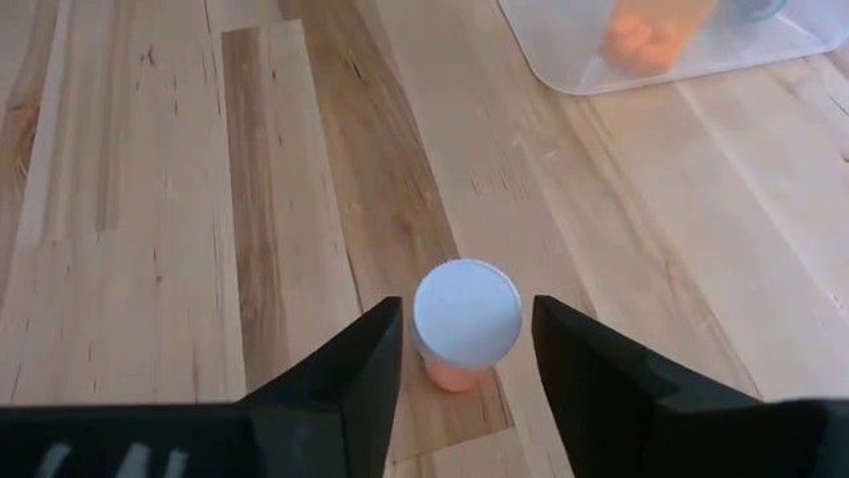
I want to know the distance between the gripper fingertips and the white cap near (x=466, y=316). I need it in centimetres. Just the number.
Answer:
1.0
